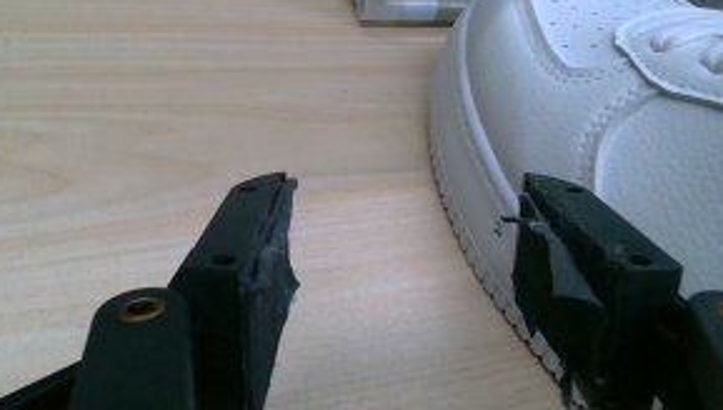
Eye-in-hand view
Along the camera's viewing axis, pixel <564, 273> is 3.2 in out.
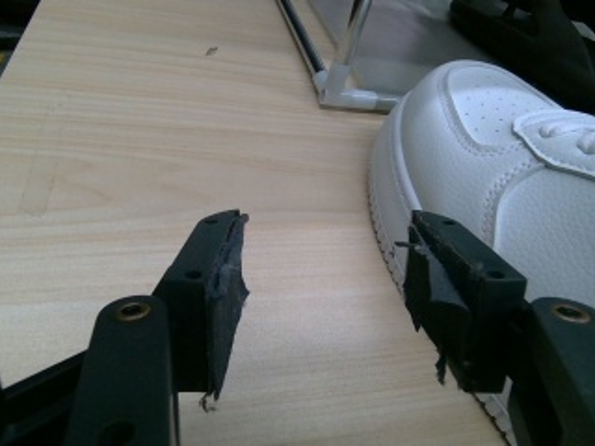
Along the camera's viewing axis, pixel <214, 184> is 7.3 in out.
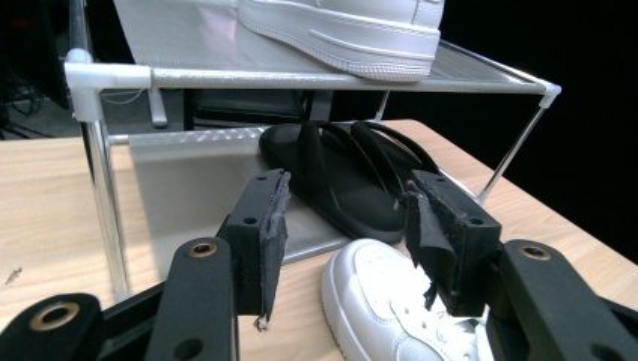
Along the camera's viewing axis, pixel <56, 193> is 13.4 in out.
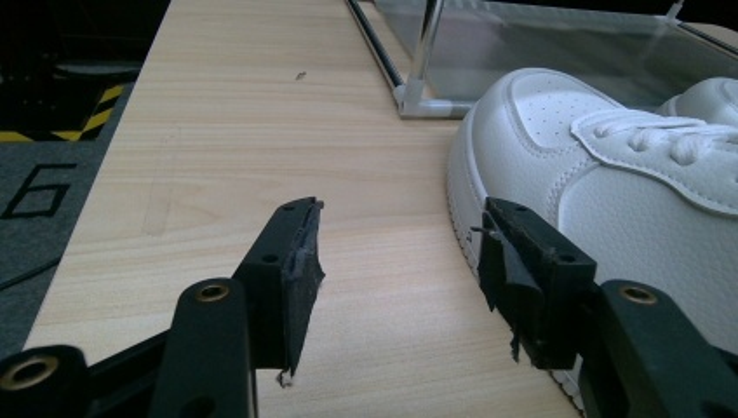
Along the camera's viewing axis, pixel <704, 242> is 4.0 in out.
